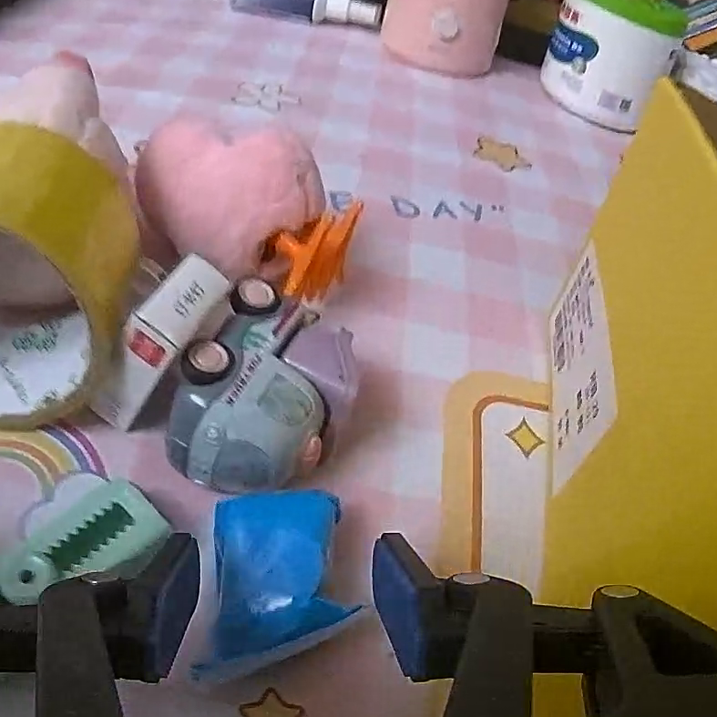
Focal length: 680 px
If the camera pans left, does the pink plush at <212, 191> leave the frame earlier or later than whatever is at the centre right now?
Later.
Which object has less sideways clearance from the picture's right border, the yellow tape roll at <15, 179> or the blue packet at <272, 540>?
The blue packet.
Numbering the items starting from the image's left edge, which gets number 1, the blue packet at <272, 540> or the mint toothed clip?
The mint toothed clip.
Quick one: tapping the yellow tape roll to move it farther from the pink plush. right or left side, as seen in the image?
Right.
